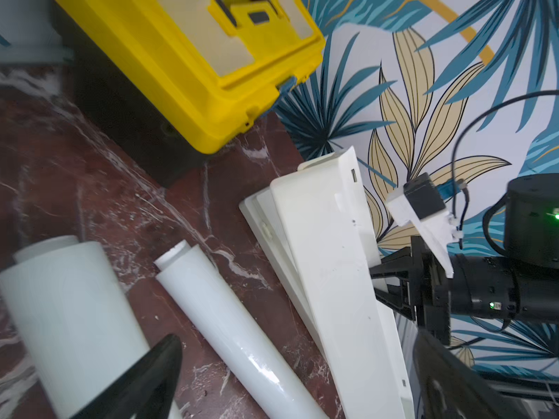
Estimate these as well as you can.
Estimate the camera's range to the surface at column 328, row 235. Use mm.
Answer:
Roughly 192 mm.
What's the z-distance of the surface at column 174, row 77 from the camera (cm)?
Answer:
Estimated at 20.6 cm.
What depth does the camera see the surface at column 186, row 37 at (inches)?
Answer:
I'd say 8.3 in.
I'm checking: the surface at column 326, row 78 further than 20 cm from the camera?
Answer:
yes
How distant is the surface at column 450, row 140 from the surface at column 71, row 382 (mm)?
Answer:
Looks like 604 mm.
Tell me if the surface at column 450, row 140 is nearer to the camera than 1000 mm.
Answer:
yes
